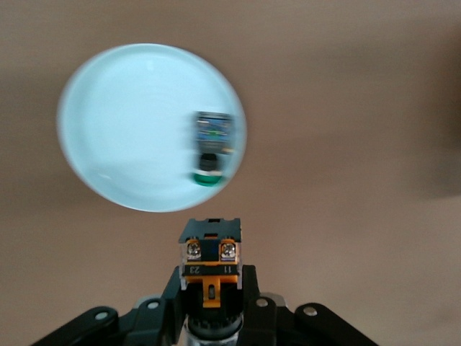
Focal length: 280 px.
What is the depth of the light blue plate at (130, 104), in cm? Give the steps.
Physical span ≈ 19.4 cm
Edge pixels: (57, 127), (245, 127)
Span in the image = 245 − 57 = 188 px
Distance = focal length × physical span ÷ span in the image = 280 × 19.4 ÷ 188 = 28.9 cm
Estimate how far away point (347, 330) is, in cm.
9.7
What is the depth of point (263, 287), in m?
0.448
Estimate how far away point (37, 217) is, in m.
0.328
